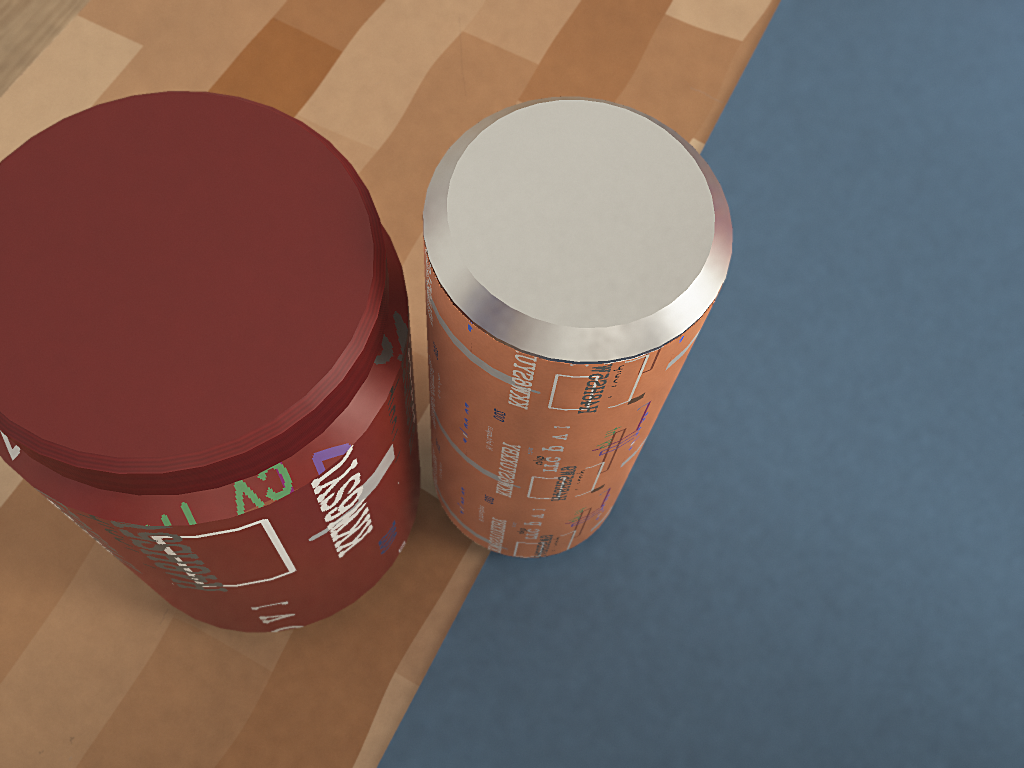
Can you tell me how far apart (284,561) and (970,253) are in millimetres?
242

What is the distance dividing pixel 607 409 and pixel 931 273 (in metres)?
0.189

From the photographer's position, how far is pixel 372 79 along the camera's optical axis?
34.9 cm

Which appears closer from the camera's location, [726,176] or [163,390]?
[163,390]

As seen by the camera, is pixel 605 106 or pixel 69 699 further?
pixel 69 699

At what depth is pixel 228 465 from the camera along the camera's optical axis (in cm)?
16.6

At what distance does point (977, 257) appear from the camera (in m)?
0.333

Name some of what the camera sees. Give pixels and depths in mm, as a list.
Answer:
- can (560, 310): 164 mm

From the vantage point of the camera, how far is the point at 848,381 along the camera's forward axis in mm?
312

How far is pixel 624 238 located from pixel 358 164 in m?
0.184

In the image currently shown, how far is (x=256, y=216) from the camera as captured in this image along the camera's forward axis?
0.589 ft

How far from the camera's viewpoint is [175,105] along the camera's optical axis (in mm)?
188

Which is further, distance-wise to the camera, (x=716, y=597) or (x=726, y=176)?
(x=726, y=176)

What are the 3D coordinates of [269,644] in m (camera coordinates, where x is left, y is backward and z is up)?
(0.064, -0.272, -0.069)

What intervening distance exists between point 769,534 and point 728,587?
0.066 feet

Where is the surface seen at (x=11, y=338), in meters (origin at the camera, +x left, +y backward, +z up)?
(0.081, -0.168, 0.007)

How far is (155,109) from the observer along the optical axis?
187mm

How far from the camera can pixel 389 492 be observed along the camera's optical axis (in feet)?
0.753
